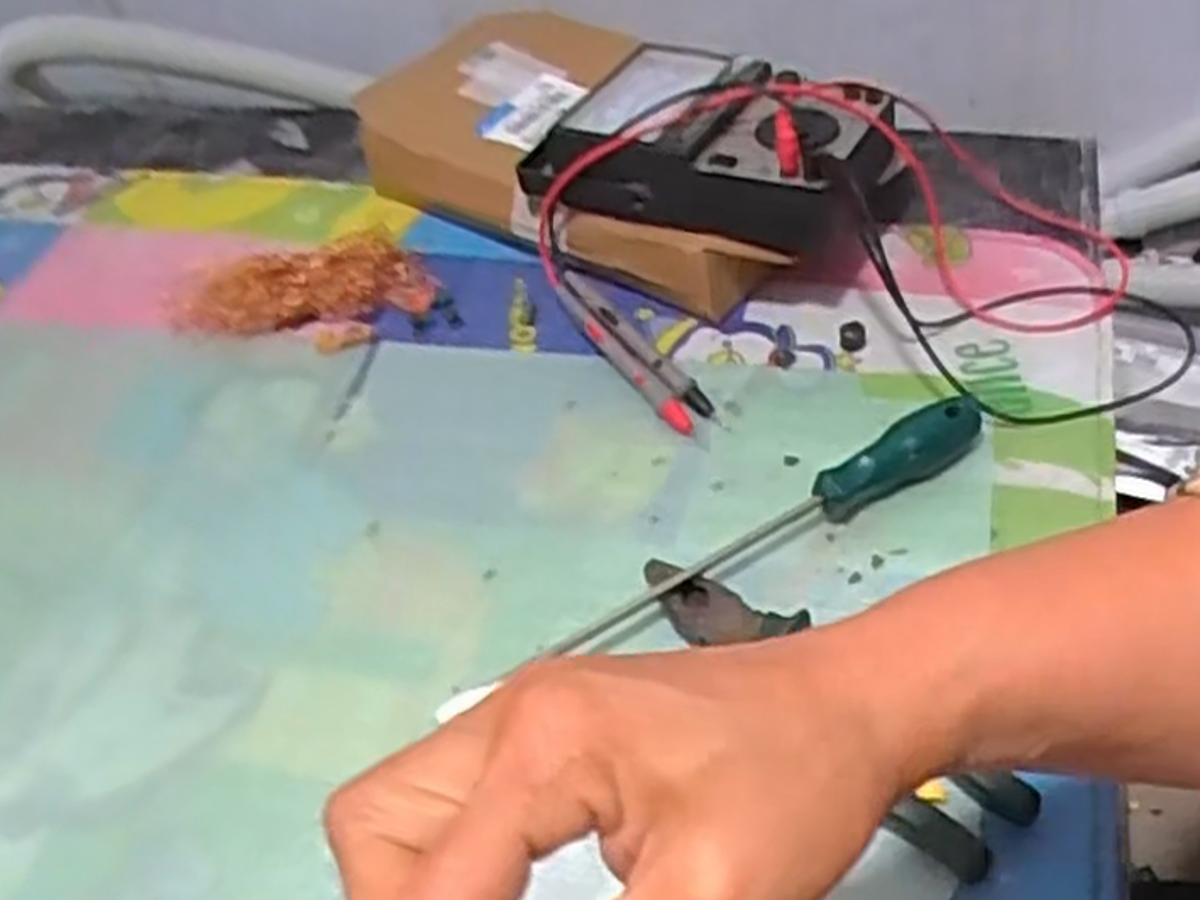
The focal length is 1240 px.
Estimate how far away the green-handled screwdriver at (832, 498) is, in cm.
58.2
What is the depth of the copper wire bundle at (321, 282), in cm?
72.0
